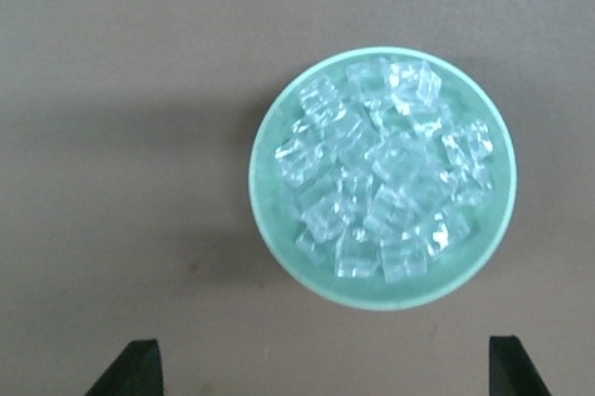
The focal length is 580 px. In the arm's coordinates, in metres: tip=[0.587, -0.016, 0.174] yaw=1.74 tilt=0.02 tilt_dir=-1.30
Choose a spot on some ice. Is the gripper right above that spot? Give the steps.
Ice: pixel (354, 261)
Spot straight below the gripper: (344, 222)
Offset right in the image: about 0.005 m
Offset up in the image: about -0.021 m
Image right, in the arm's axes = (cos(yaw), sin(yaw)) = (cos(1.74), sin(1.74)) = (-0.168, 0.986)
Image up, in the arm's axes = (-sin(yaw), cos(yaw)) = (-0.986, -0.168)
Move = offset right * image right + offset up * image up = 0.005 * (-0.168, 0.986) + (-0.021) * (-0.986, -0.168) = (0.020, 0.008) m
Goal = tip + move = (0.587, -0.016) + (0.020, 0.008) = (0.607, -0.008) m
Length of the move = sqrt(0.020^2 + 0.008^2) = 0.022 m
Lined up (within 0.02 m)? 0.022 >= 0.02, so no
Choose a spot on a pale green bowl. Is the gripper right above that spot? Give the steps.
Pale green bowl: pixel (464, 258)
Spot straight below the gripper: (344, 222)
Offset right in the image: about 0.062 m
Offset up in the image: about -0.018 m
Image right, in the arm's axes = (cos(yaw), sin(yaw)) = (cos(1.74), sin(1.74)) = (-0.168, 0.986)
Image up, in the arm's axes = (-sin(yaw), cos(yaw)) = (-0.986, -0.168)
Move = offset right * image right + offset up * image up = 0.062 * (-0.168, 0.986) + (-0.018) * (-0.986, -0.168) = (0.007, 0.064) m
Goal = tip + move = (0.587, -0.016) + (0.007, 0.064) = (0.594, 0.048) m
Length of the move = sqrt(0.007^2 + 0.064^2) = 0.064 m
Lined up (within 0.02 m)? 0.064 >= 0.02, so no
